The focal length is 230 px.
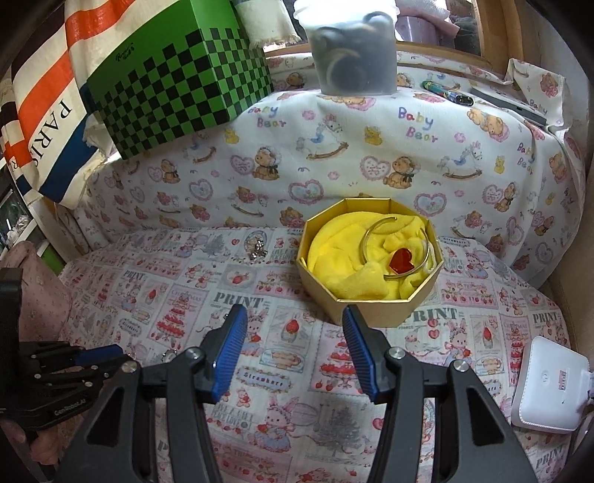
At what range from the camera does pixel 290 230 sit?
261 mm

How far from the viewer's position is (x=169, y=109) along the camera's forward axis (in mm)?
155

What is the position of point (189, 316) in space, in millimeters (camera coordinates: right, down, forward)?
(-106, 66, 204)

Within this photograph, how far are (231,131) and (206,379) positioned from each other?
203mm

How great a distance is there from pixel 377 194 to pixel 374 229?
35 mm

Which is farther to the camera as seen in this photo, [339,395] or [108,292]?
[108,292]

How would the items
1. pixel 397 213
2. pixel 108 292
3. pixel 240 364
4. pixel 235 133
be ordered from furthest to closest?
pixel 108 292 → pixel 397 213 → pixel 235 133 → pixel 240 364

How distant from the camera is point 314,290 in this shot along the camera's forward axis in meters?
0.179

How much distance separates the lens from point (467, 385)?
5.2 centimetres

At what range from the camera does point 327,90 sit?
169 mm

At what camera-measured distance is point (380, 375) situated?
0.225 feet

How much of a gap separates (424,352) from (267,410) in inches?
4.83

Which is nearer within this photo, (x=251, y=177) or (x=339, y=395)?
(x=339, y=395)

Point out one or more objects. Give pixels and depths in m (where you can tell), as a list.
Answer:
- grey plastic tub (353,48)
- green checkered box (178,81): 0.133 m
- gold octagonal box (371,260)
- red heart (401,258): 0.173 m

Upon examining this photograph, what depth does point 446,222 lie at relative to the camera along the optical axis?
208 millimetres

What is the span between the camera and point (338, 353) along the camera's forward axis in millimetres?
157

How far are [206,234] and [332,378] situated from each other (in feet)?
0.767

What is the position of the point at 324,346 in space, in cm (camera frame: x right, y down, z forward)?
(2.2, 7.4, 16.4)
